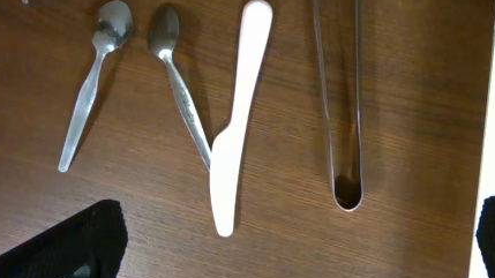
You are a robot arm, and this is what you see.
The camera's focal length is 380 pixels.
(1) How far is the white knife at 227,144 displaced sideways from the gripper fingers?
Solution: left by 56 mm
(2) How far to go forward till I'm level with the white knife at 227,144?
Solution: 159 mm
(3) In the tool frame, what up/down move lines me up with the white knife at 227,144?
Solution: down by 89 mm
